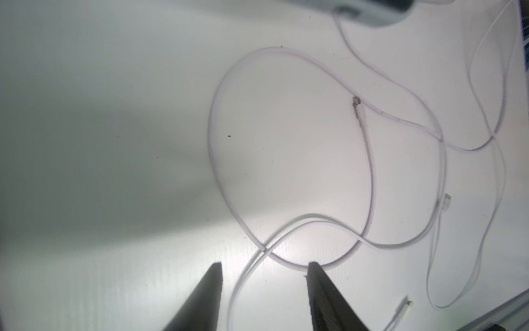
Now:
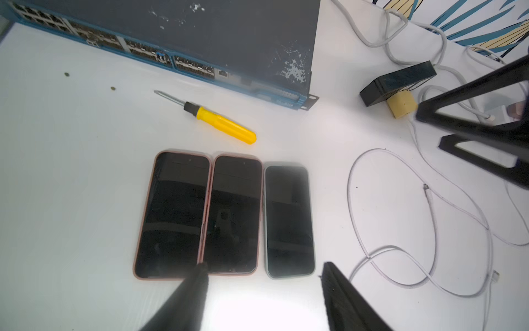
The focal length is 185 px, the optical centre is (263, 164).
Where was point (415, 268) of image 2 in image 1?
[342, 236]
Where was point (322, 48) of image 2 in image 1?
out of view
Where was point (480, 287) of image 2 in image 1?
[428, 221]
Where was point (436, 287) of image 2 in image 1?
[374, 248]
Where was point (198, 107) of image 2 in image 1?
out of view
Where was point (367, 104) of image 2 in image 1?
out of view
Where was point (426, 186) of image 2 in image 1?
[356, 100]
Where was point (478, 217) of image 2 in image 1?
[431, 126]
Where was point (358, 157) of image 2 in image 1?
[225, 73]
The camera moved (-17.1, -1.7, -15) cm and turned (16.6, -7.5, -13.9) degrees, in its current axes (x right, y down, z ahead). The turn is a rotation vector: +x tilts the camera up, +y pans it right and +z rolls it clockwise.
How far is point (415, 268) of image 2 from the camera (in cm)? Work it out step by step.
In image 1: (342, 236)
Lens distortion: small, but non-square pixels can throw off triangulation
Depth by eye ≈ 31.0 cm
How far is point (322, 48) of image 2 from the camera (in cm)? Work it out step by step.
In image 1: out of view, so can't triangulate
Depth by eye ≈ 38.0 cm
